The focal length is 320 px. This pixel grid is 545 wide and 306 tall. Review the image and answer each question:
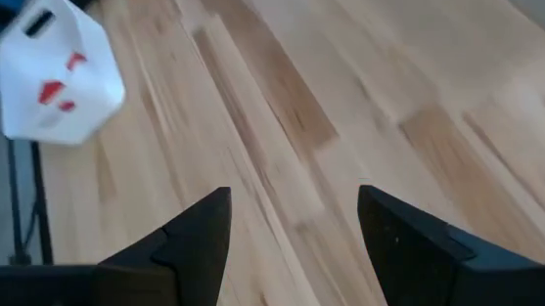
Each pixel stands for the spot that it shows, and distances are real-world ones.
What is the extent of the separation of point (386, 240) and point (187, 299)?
0.053 m

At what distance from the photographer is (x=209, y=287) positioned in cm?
8.2

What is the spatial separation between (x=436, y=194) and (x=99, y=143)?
413mm

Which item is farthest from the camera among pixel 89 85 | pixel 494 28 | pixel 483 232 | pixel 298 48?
pixel 89 85

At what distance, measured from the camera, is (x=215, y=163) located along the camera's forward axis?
34.1cm

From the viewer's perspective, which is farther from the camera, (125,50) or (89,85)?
(125,50)

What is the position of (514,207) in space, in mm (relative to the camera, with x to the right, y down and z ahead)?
(171, 39, 226)

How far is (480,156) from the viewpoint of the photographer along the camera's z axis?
9.46 inches

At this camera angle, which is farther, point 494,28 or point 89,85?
point 89,85

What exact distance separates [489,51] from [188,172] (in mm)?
305

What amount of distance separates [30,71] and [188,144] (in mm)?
308

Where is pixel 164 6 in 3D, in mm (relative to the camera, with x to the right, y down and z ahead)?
(-153, -208, 441)

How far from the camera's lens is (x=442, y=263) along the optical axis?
0.209 ft

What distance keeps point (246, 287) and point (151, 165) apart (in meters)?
0.185

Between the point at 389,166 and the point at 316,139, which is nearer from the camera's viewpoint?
the point at 389,166

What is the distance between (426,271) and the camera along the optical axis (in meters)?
0.069

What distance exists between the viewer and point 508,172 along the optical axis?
0.231 meters

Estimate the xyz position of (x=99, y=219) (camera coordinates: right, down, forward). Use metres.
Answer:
(-0.219, 0.084, 0.399)

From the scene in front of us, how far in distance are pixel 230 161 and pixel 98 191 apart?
0.203 m

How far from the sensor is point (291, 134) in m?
0.311

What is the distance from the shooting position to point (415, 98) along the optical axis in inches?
10.62

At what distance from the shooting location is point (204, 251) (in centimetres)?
7.7

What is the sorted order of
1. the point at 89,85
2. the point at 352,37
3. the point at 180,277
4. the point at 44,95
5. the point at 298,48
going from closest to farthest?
1. the point at 180,277
2. the point at 352,37
3. the point at 298,48
4. the point at 89,85
5. the point at 44,95
